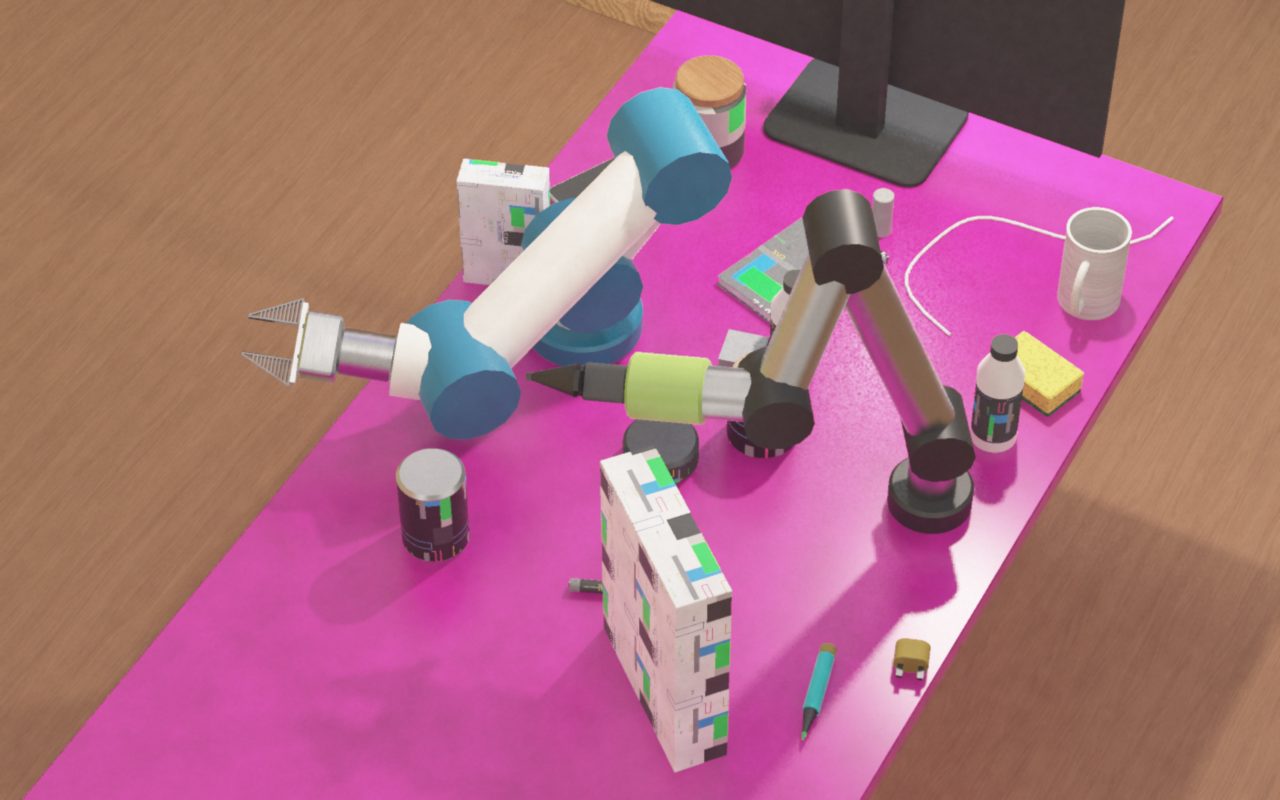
> i need the depth for the mug located at (1093, 263)
Roughly is fine. Use a full sentence.
The distance between the camera and the mug located at (1093, 263) comes out to 3.4 metres.
> What is the direct line distance between point (447, 464) and the mug located at (1093, 263)? Roughly is fine. Use a full sentence.
The direct distance between point (447, 464) and the mug located at (1093, 263) works out to 0.8 metres.
> What's the range from the camera to point (637, 660)? Roughly is fine. Use a full sentence.
Point (637, 660) lies at roughly 3.0 metres from the camera.
> quick q: the box located at (665, 607) under 1 metre from the cam?
no
> What is the depth value of the plug located at (911, 657)? Roughly is fine. Use a full sentence.
From the look of it, the plug located at (911, 657) is 3.1 metres from the camera.
